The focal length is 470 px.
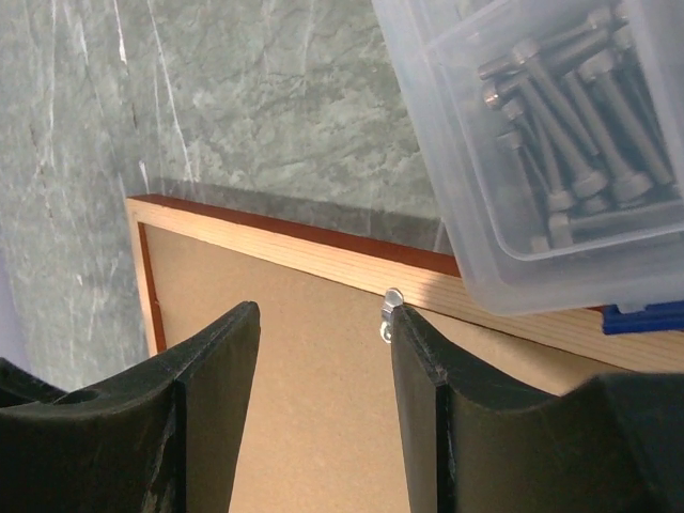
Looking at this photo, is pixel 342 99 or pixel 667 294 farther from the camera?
pixel 342 99

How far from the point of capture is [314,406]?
221 millimetres

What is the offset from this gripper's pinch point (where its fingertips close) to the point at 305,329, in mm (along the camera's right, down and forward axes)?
(-11, 15, 62)

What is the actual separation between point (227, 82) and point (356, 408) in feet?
0.547

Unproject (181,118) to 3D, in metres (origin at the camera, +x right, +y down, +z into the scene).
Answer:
(-0.092, -0.079, 0.264)

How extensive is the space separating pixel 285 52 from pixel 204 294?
0.141m

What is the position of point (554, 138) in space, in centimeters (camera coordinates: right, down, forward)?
(5.7, -3.2, 12.3)

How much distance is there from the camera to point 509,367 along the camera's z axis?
0.476 ft

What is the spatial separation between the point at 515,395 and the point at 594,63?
0.282 ft

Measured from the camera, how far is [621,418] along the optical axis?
32 mm

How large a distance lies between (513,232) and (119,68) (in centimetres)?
29.1

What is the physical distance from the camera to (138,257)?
30.3cm

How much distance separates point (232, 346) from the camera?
11.2cm

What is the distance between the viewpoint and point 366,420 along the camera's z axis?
200 millimetres

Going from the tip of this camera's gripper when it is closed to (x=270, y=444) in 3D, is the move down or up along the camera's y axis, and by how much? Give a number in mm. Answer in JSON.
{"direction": "down", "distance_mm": 87}

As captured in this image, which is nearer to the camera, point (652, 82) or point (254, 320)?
point (652, 82)

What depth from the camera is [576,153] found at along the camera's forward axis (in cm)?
12.0

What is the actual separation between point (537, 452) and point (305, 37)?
0.182m

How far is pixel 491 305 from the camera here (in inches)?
4.44

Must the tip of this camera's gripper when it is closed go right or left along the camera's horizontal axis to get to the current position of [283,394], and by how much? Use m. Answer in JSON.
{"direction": "left", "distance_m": 0.024}

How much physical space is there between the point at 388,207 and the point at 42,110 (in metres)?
0.387

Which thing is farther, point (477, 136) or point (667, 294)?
point (477, 136)

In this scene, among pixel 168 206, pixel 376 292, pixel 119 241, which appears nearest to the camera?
pixel 376 292

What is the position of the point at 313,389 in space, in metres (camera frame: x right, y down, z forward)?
(-0.013, 0.063, 0.219)

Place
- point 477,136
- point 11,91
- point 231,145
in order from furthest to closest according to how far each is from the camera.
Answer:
point 11,91 → point 231,145 → point 477,136

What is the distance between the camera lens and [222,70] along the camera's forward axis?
0.229 metres

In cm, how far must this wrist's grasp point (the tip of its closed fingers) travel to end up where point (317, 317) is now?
5.5
